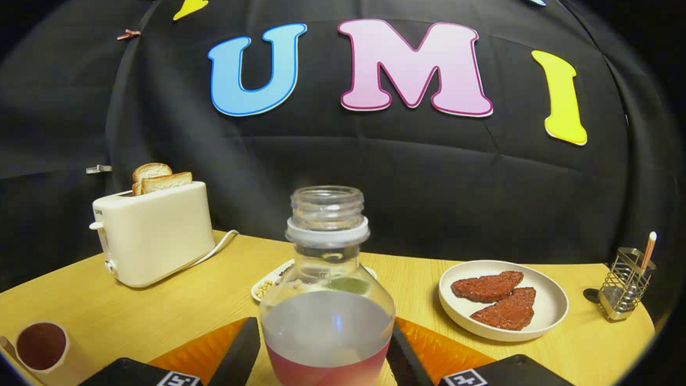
The orange mat @ (x=443, y=352) and the point at (x=146, y=142): distance? A rough figure will do. Don't use digits.
=> One thousand millimetres.
How far off is the orange mat @ (x=443, y=352) from whoever took this picture? A rough figure will do. Don't use digits.
=> Eighty-eight millimetres.
Need depth of the white toaster @ (x=154, y=232) from the camera. A rough figure will do. Don't use digits.
=> Three hundred fourteen millimetres.
Can you see whether the point at (x=260, y=52) or the point at (x=130, y=224) is farther from the camera?
=> The point at (x=260, y=52).
